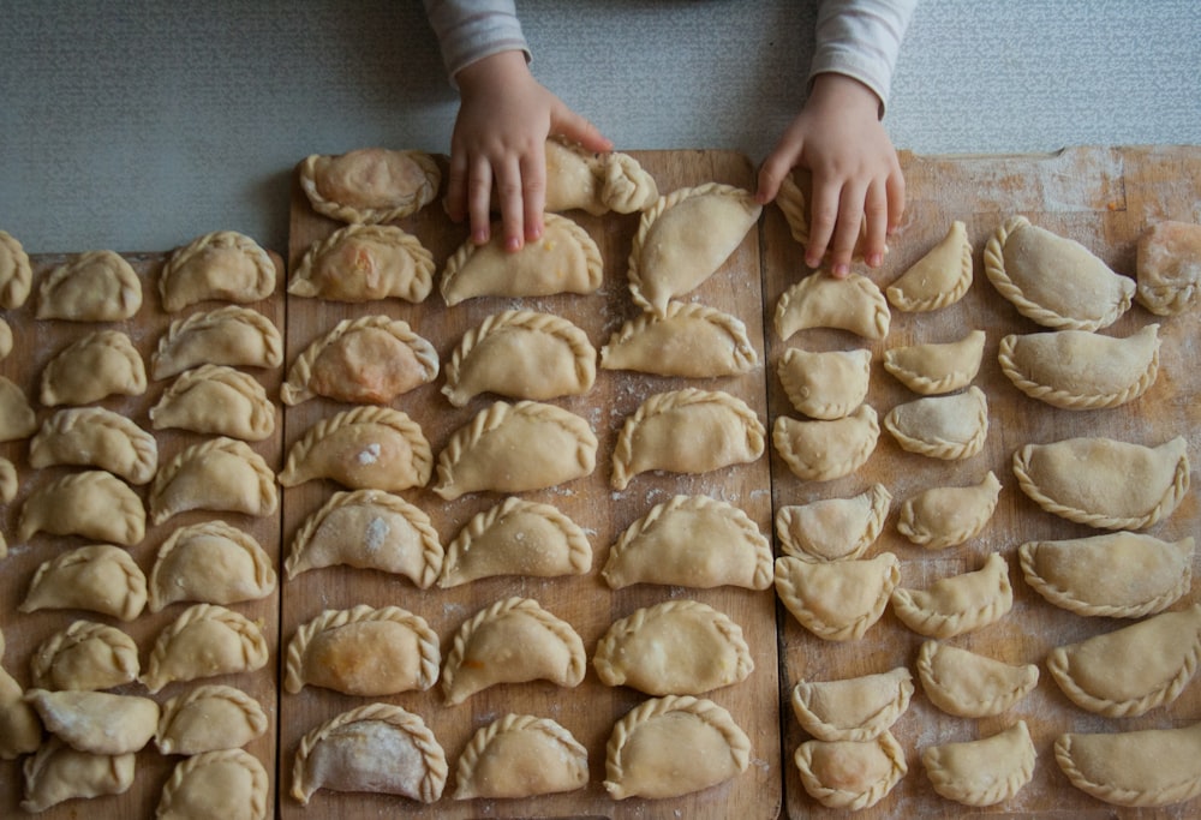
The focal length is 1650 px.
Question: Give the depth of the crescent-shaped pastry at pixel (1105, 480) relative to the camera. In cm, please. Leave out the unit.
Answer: 97.2

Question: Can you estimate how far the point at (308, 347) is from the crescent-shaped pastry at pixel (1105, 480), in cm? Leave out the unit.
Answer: 48.0

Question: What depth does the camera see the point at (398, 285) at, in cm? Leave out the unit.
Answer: 98.7

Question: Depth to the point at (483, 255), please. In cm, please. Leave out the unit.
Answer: 98.7

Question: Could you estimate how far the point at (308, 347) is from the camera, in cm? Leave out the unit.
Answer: 98.7

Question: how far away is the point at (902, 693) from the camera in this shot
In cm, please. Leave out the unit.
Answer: 94.5

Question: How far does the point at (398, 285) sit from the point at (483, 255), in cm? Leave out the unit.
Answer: 5.4

